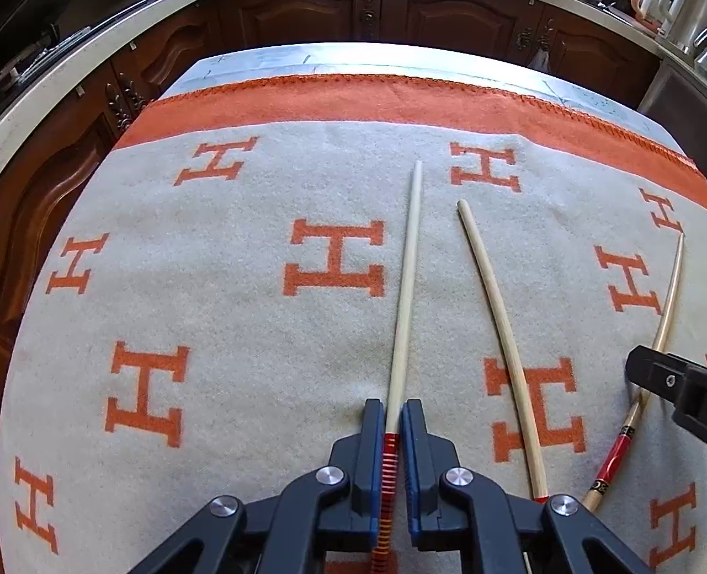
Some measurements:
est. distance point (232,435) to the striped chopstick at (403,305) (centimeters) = 9
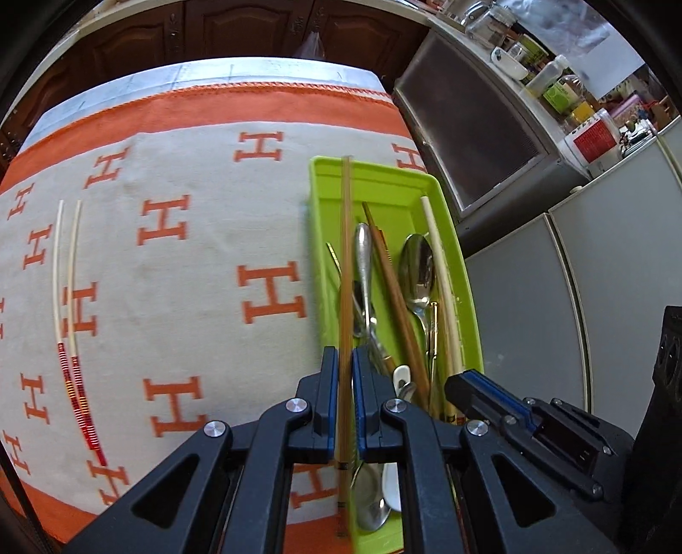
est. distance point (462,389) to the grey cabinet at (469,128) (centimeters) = 66
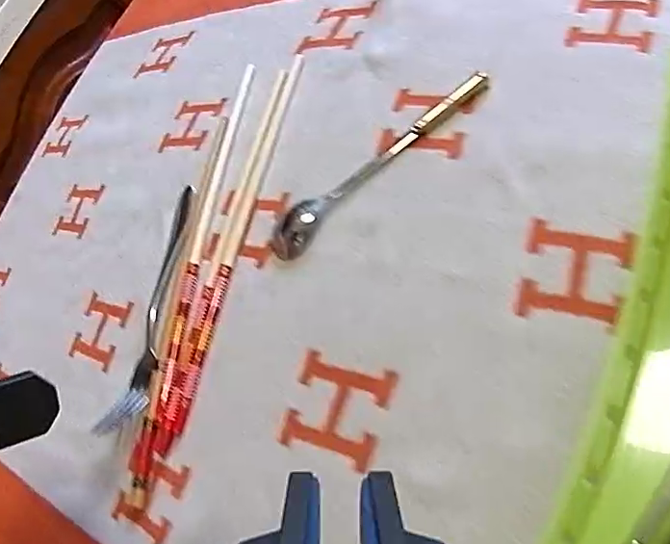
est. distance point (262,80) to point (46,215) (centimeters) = 21
